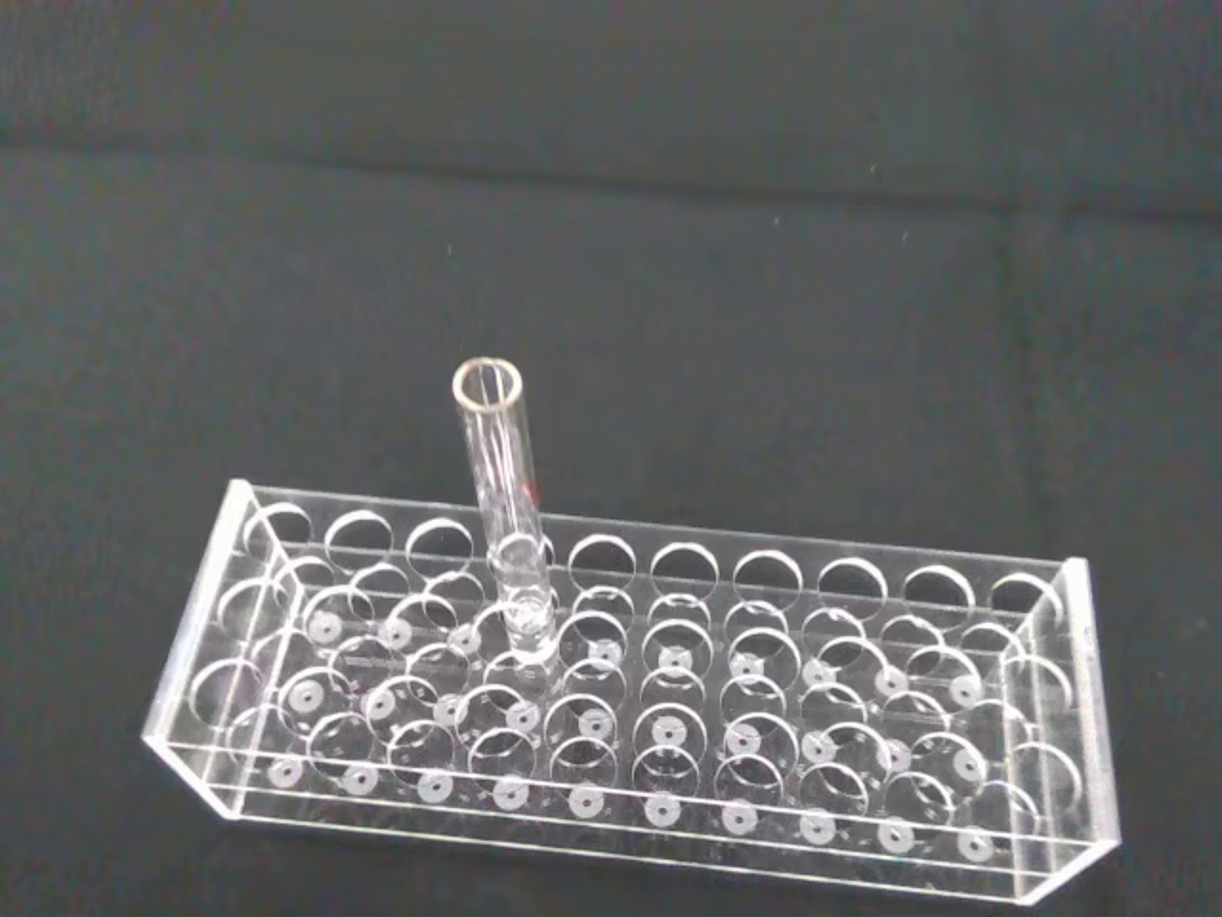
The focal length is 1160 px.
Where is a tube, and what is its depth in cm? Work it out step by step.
Pixel: (489, 392)
Edge pixels: (481, 514), (537, 502)
Apparent size = √((537 - 481)² + (514 - 502)²) = 57 px
Actual size ≈ 1.5 cm
Depth = focal length × actual size / apparent size = 1160 × 1.5 / 57 = 30.5 cm
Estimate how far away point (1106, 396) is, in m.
0.46
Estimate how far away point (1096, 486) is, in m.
0.43
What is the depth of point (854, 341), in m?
0.47
